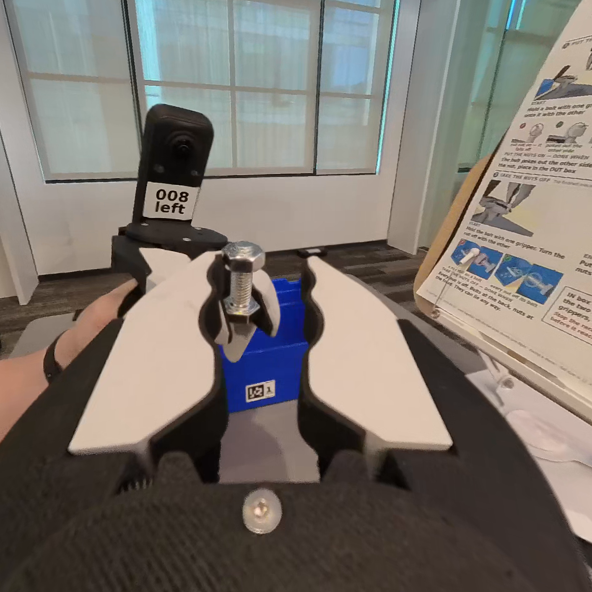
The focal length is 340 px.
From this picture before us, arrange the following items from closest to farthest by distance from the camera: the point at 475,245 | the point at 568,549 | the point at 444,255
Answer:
the point at 568,549 → the point at 475,245 → the point at 444,255

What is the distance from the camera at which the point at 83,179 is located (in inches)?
94.84

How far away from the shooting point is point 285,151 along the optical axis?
3.020 m

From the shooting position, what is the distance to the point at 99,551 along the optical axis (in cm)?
4.6

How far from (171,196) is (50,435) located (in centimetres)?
21.2

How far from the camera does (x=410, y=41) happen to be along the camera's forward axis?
3040 millimetres

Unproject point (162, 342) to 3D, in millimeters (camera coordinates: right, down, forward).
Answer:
(-35, 11, 84)

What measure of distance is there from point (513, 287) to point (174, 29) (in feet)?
9.740

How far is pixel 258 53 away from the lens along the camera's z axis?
2.606 meters

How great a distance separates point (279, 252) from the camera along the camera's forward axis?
3318 mm

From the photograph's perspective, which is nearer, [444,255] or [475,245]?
[475,245]

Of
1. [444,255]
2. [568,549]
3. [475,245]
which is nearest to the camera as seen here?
[568,549]

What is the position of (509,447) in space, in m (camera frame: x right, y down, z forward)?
(0.039, 0.028, 0.069)

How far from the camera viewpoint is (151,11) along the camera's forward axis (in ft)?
7.207

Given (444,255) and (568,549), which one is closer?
(568,549)

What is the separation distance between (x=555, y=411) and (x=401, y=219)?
3303mm

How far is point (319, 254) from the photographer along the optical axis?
3.305m

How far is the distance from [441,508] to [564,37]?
0.545 metres

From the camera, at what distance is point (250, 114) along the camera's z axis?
2.765 metres

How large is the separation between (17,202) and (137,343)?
2.986 meters

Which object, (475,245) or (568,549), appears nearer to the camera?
(568,549)

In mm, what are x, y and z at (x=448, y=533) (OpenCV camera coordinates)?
(21, 33, 53)

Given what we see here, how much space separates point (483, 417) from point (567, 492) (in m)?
0.443
